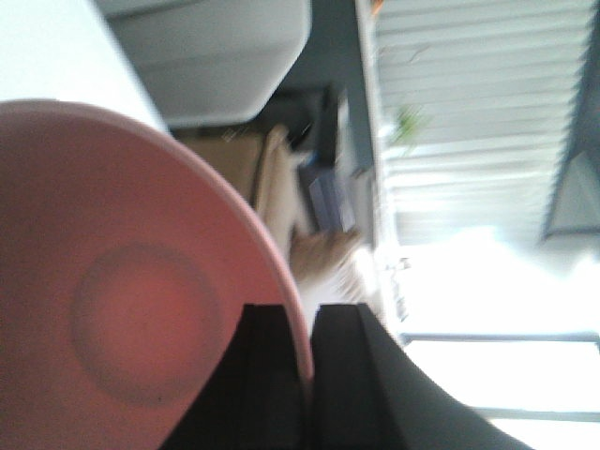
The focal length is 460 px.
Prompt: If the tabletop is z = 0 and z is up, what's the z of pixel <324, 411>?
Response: 28.8 cm

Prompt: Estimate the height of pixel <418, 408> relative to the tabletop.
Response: 30.3 cm

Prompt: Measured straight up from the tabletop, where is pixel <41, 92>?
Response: 0.0 cm

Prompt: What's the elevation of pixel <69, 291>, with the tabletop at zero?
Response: 19.3 cm

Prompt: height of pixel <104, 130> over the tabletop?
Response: 22.9 cm

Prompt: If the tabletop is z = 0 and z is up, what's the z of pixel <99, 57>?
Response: 0.0 cm

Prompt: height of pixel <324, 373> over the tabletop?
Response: 28.7 cm

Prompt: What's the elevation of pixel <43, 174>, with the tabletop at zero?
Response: 20.4 cm

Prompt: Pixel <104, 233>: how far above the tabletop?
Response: 20.8 cm

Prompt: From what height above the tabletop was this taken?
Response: 29.7 cm

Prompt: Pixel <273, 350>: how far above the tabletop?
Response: 27.7 cm

